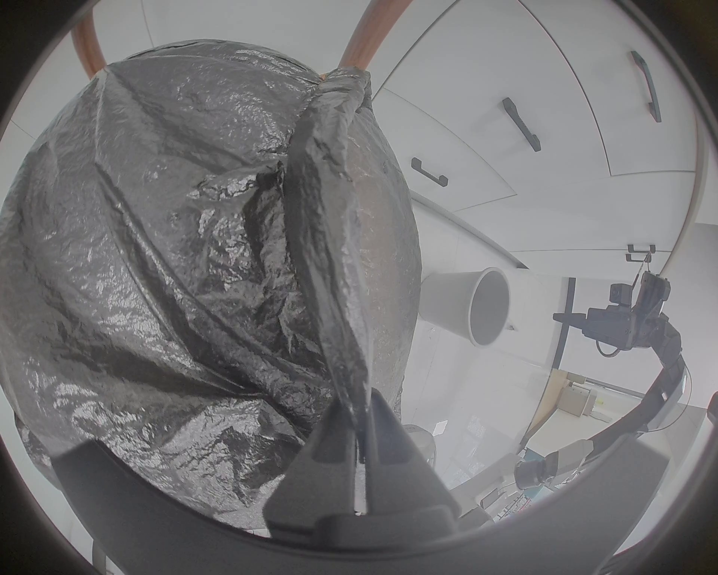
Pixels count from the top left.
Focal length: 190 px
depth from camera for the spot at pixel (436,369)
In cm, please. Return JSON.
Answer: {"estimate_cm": 74.3}
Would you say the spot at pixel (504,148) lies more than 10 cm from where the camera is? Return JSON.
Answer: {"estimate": true}
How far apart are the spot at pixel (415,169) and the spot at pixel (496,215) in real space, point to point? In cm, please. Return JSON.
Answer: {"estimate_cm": 31.1}
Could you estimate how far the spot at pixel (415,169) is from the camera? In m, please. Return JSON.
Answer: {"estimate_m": 0.376}
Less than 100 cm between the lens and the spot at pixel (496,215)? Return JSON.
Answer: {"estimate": true}
